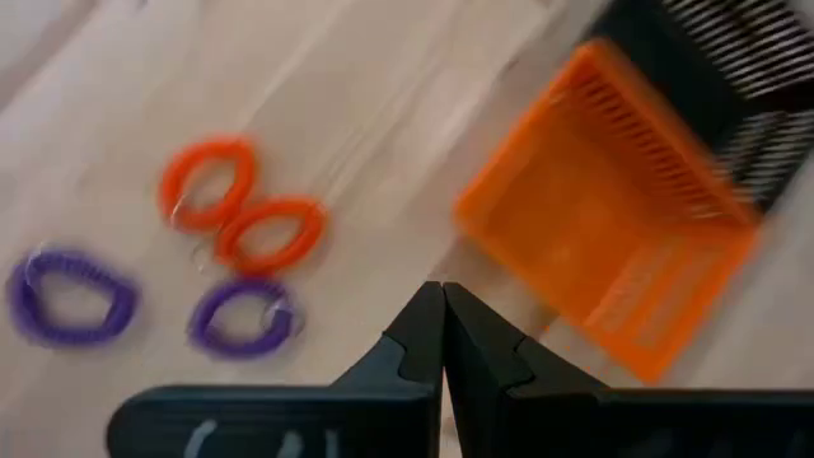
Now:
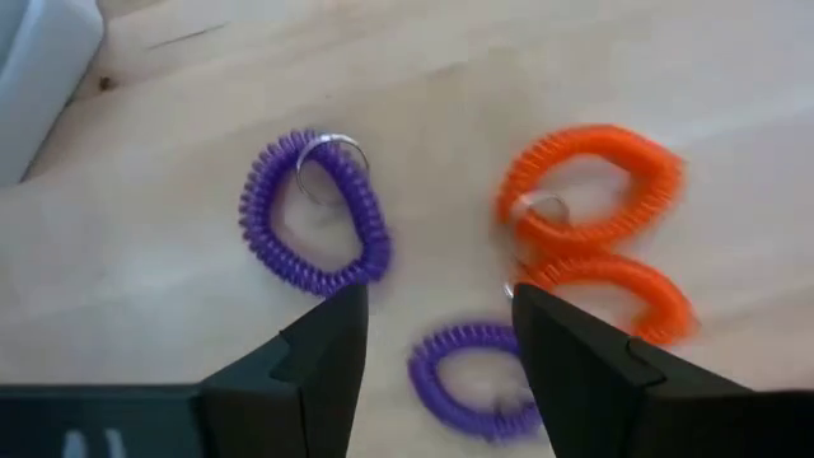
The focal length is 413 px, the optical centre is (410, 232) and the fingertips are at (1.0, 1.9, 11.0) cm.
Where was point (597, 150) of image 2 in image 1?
[216, 155]
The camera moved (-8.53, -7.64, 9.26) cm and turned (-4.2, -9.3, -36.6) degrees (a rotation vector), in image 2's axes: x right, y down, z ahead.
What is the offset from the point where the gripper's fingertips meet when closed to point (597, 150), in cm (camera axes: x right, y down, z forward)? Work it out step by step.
Same point in image 1: (216, 155)
Lens distortion: small
With the camera's turn undone = (216, 155) rotated by (4.2, 9.3, 36.6) degrees = (374, 51)
Parallax in x = 374 - 597 = -223 px
Pixels from centre = 374 - 410 = -36 px
Depth = (focal length * move right - pixels from centre * move ahead) / parallax = (413 * (-8.53) - (-36) * 9.26) / (-223) = (-3522.89 - (-333.36)) / (-223) = -3189.53 / (-223) = 14.3 cm
Right of the camera = (x - centre x) * depth / focal length = (597 - 410) * 14.3 / 413 = 6.5 cm
Down from the camera = (y - centre y) * depth / focal length = (150 - 232) * 14.3 / 413 = -2.8 cm
Offset = (right, down, depth) - fingertips = (6.5, -2.8, 14.3) - (1.0, 1.9, 11.0) = (5.5, -4.7, 3.3) cm
Is that point where the fingertips would close? no
